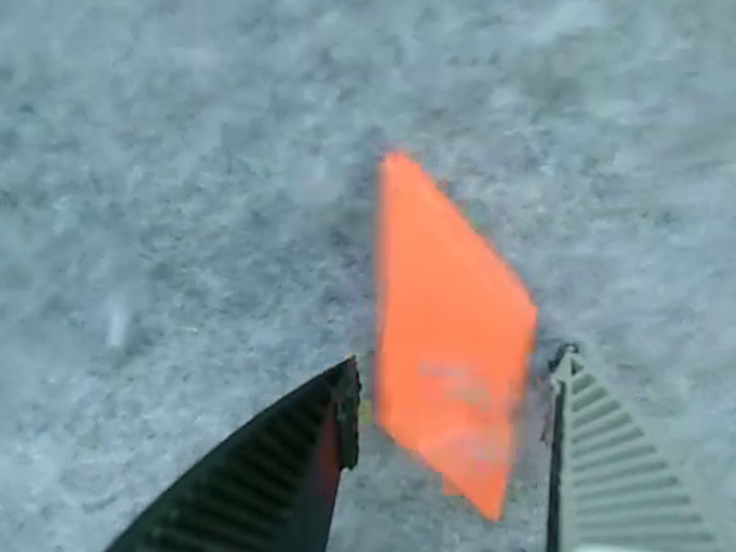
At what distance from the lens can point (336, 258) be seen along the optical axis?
118mm

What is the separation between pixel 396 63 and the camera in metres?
0.10

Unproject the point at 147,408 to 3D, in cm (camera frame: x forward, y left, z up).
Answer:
(13.3, 4.3, -2.6)

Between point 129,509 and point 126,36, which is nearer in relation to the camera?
point 126,36

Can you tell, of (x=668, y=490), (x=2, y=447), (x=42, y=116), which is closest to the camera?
(x=668, y=490)

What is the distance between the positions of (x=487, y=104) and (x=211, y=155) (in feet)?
0.15

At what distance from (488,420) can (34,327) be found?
0.09 meters

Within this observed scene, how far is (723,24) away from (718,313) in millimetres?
50

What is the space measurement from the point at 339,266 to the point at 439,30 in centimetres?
4.2

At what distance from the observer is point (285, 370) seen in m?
0.13

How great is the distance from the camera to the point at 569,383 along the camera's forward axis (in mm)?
112

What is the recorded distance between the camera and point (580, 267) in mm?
117

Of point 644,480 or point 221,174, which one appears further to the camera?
point 221,174

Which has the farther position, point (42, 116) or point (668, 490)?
point (42, 116)

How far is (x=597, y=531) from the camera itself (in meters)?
0.08

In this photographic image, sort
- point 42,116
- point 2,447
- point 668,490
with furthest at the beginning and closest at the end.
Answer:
point 2,447, point 42,116, point 668,490

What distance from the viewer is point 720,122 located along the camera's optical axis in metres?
0.10

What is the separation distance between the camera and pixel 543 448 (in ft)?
0.44

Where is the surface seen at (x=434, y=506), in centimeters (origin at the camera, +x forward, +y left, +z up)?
(14.1, -1.4, -4.9)

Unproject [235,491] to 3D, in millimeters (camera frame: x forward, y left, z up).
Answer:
(94, 18, -30)

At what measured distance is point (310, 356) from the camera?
4.99 inches

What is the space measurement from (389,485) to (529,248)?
0.06 meters

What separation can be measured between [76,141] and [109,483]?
7.1cm
